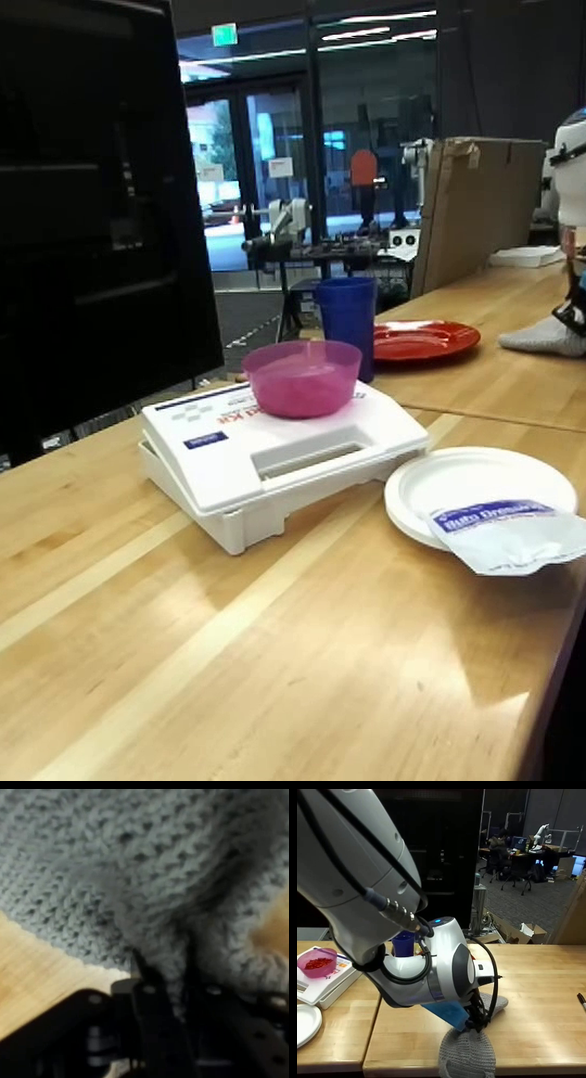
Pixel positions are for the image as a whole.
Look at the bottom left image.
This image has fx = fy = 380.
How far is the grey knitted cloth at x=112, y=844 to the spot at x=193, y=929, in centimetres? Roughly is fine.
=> My estimate is 5 centimetres.
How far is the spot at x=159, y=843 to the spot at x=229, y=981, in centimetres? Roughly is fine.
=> My estimate is 6 centimetres.
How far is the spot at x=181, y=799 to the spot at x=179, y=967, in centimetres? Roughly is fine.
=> My estimate is 6 centimetres.
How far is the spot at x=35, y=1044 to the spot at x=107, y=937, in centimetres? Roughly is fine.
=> My estimate is 7 centimetres.
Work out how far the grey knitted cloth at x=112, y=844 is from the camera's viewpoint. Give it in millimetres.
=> About 143 millimetres from the camera.
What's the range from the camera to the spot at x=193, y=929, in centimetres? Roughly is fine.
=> 15 centimetres or so.
